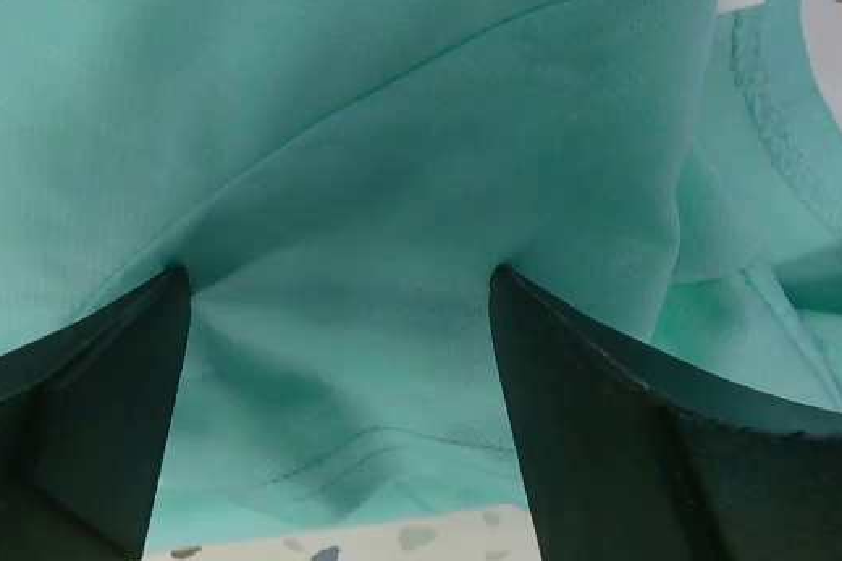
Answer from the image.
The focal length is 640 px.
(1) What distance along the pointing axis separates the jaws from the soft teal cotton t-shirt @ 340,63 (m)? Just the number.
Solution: 0.018
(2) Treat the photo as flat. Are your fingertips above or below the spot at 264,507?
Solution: above
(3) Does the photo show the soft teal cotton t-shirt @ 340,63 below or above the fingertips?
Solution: above
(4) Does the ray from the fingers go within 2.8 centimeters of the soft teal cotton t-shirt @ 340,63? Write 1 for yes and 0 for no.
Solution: 0
